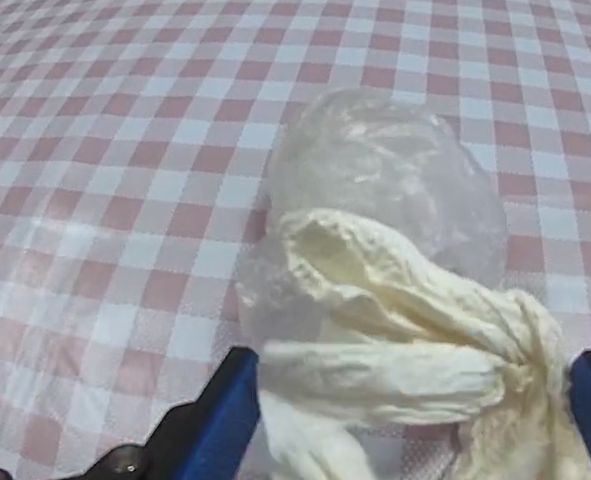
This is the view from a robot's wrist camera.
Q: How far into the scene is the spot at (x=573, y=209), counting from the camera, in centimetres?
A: 15.9 cm
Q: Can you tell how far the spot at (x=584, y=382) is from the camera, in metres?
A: 0.089 m
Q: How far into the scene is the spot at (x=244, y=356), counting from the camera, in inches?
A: 4.3 in
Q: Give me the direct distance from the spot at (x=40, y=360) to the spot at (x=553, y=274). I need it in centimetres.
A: 16.8 cm
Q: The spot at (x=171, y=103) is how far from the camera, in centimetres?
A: 21.3 cm
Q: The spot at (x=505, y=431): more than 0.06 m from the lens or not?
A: yes
